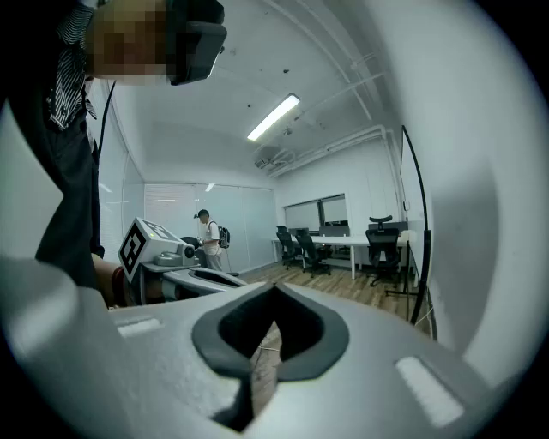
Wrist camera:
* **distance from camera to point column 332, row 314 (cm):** 6.2
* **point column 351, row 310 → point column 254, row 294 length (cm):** 6.5
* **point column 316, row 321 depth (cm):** 6.3
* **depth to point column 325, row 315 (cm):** 6.1
